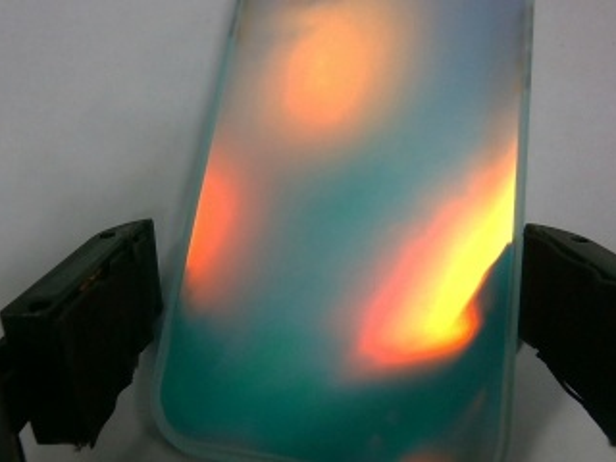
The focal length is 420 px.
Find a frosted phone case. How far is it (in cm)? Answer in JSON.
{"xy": [333, 359], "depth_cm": 8.7}
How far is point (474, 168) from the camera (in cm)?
10.5
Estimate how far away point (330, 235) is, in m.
0.094
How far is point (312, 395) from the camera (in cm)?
8.6
